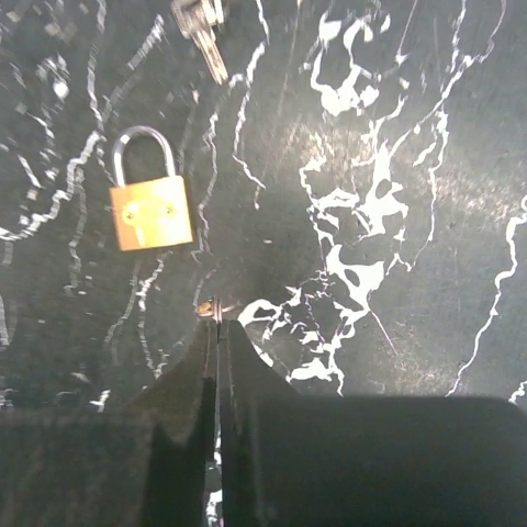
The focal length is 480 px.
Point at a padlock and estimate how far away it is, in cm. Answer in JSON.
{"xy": [149, 212], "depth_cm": 22.4}
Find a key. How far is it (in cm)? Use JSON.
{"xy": [200, 24], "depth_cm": 21.7}
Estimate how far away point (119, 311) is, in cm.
24.7
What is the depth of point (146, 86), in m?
0.228
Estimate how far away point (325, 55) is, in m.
0.212
